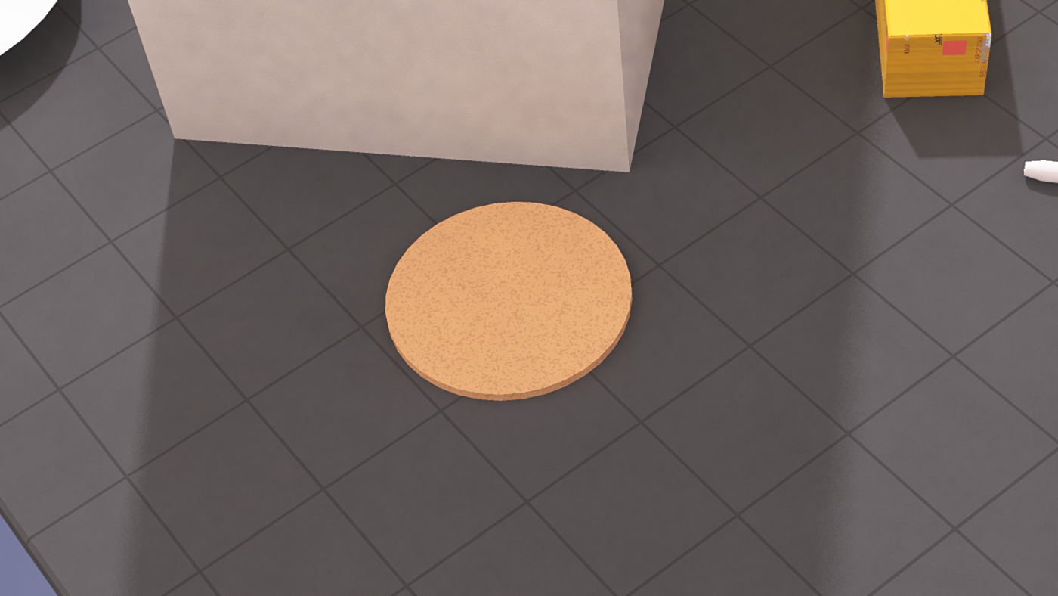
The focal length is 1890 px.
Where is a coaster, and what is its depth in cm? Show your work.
Position in the image: (508, 301)
Endpoints: (385, 311), (631, 291)
Size in the image = sqrt((631 - 385)^2 + (311 - 291)^2) = 247 px
Actual size ≈ 9.7 cm
Depth = focal length * actual size / size in the image = 1890 * 9.7 / 247 = 74.2 cm
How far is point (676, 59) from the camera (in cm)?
82.4
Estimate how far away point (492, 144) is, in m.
0.787
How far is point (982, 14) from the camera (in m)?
0.773
